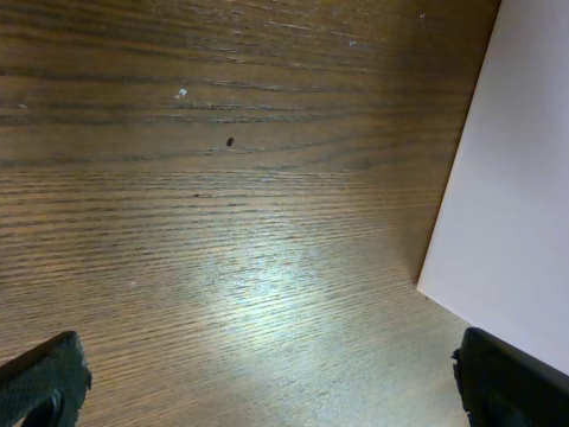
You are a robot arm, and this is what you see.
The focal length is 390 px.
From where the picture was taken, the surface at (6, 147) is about 9.0 centimeters away.
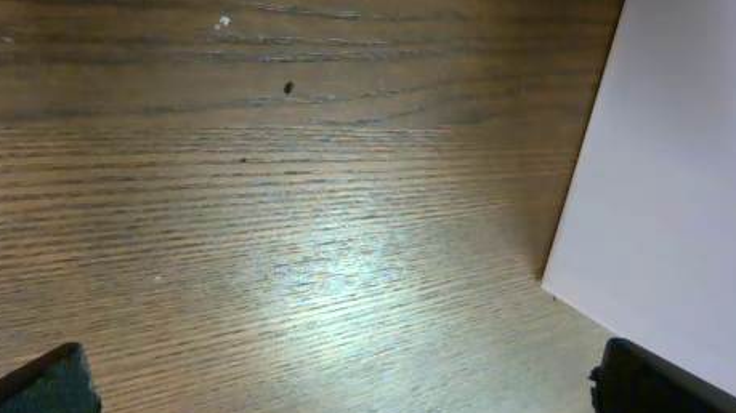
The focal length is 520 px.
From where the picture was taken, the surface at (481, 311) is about 20.4 centimeters away.
